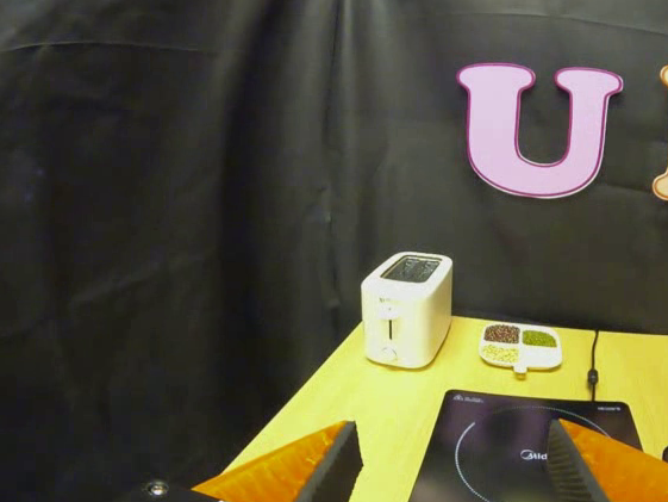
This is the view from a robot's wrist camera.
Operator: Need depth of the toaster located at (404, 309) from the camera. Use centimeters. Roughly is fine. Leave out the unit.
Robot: 56
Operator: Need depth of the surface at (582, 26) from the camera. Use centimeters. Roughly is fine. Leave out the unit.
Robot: 49
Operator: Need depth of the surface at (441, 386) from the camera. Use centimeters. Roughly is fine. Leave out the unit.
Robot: 54
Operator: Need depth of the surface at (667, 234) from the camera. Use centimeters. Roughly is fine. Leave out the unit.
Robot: 50
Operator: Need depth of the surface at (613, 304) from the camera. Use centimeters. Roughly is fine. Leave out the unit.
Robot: 60
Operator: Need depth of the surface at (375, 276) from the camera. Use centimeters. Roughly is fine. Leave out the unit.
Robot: 63
